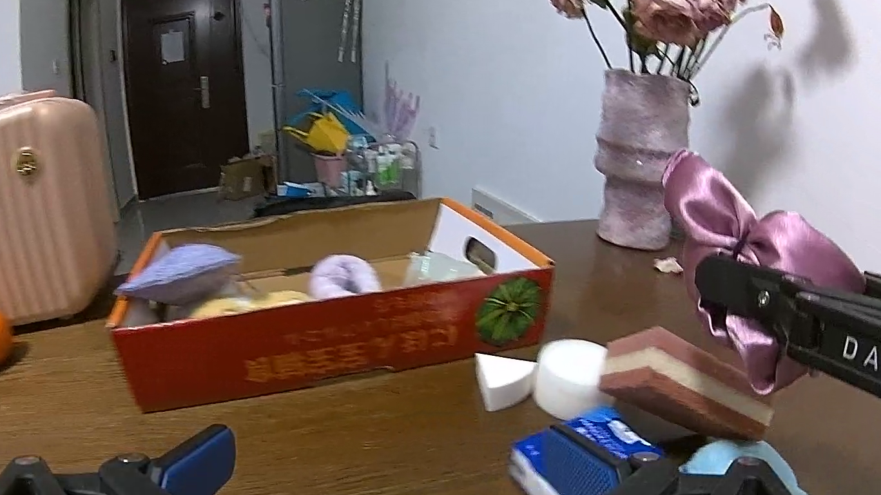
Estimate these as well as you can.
1. Teleop here, how wide is the white wedge sponge seen at <499, 382> so I can set the jaws? Use a full sentence.
The physical width of the white wedge sponge seen at <499, 382> comes out to 39 millimeters.
2. Work out which of the white wedge sponge seen at <499, 382> and the layered pink sponge seen at <689, 382> is closer to the camera. Use a full sentence.
Out of the white wedge sponge seen at <499, 382> and the layered pink sponge seen at <689, 382>, closest to the camera is the layered pink sponge.
